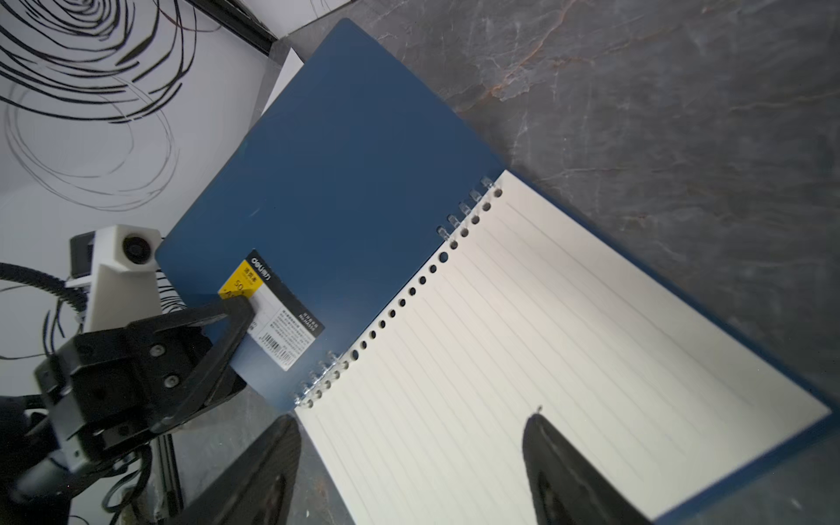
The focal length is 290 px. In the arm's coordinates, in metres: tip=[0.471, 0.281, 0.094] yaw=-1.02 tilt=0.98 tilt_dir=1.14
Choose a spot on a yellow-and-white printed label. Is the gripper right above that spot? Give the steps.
Yellow-and-white printed label: pixel (273, 309)
Spot straight below the gripper: (509, 402)
Gap right in the picture ≈ -0.128 m
Gap up in the picture ≈ 0.049 m
Picture right, in the arm's axes = (cos(yaw), sin(yaw)) = (cos(-1.02), sin(-1.02)) = (0.523, -0.852)
Picture up, in the arm's axes = (-sin(yaw), cos(yaw)) = (0.852, 0.523)
Move = gap right × picture right + gap up × picture up = -0.128 × (0.523, -0.852) + 0.049 × (0.852, 0.523) = (-0.025, 0.135) m
Target = tip + move = (0.471, 0.281) + (-0.025, 0.135) = (0.446, 0.416) m
Distance to move = √((-0.025)² + 0.135²) = 0.137 m
Lined up (within 0.02 m)? 0.137 ≥ 0.02, so no
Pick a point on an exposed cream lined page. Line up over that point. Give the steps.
Exposed cream lined page: pixel (568, 340)
Spot straight below the gripper: (509, 402)
Gap right in the picture ≈ 0.033 m
Gap up in the picture ≈ 0.028 m
Picture right, in the arm's axes = (cos(yaw), sin(yaw)) = (cos(-1.02), sin(-1.02)) = (0.523, -0.852)
Picture up, in the arm's axes = (-sin(yaw), cos(yaw)) = (0.852, 0.523)
Move = gap right × picture right + gap up × picture up = 0.033 × (0.523, -0.852) + 0.028 × (0.852, 0.523) = (0.041, -0.013) m
Target = tip + move = (0.471, 0.281) + (0.041, -0.013) = (0.512, 0.268) m
Distance to move = √(0.041² + (-0.013)²) = 0.043 m
Lined up before moving (within 0.02 m)? 0.043 ≥ 0.02, so no
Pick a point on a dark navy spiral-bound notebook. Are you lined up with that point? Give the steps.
Dark navy spiral-bound notebook: pixel (355, 182)
Spot straight below the gripper: (509, 402)
Gap right in the picture ≈ -0.067 m
Gap up in the picture ≈ 0.120 m
Picture right, in the arm's axes = (cos(yaw), sin(yaw)) = (cos(-1.02), sin(-1.02)) = (0.523, -0.852)
Picture up, in the arm's axes = (-sin(yaw), cos(yaw)) = (0.852, 0.523)
Move = gap right × picture right + gap up × picture up = -0.067 × (0.523, -0.852) + 0.120 × (0.852, 0.523) = (0.067, 0.120) m
Target = tip + move = (0.471, 0.281) + (0.067, 0.120) = (0.538, 0.401) m
Distance to move = √(0.067² + 0.120²) = 0.137 m
Lined up (within 0.02 m)? 0.137 ≥ 0.02, so no
